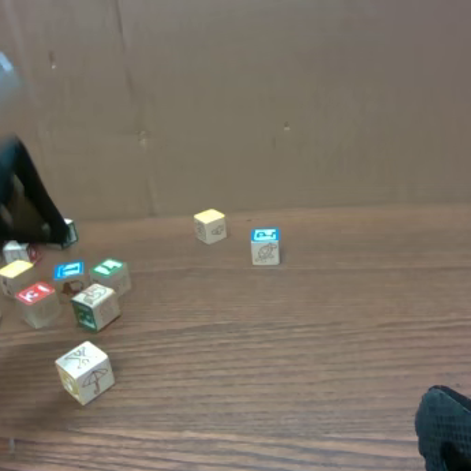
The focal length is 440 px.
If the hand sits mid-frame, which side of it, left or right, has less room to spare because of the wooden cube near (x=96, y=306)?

left

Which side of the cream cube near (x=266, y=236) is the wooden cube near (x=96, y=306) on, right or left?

left

